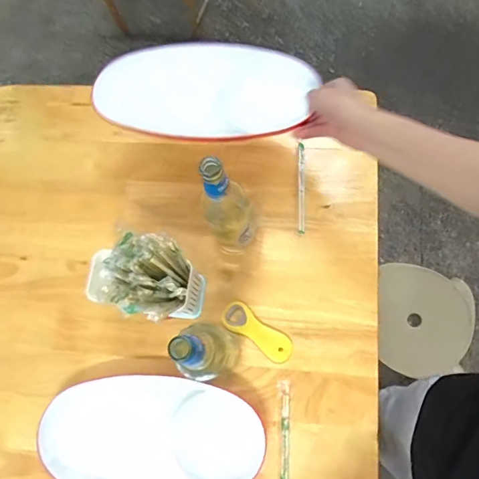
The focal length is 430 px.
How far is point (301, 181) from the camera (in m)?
0.768
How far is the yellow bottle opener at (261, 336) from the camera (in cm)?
71.2
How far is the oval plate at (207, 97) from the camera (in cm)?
73.5
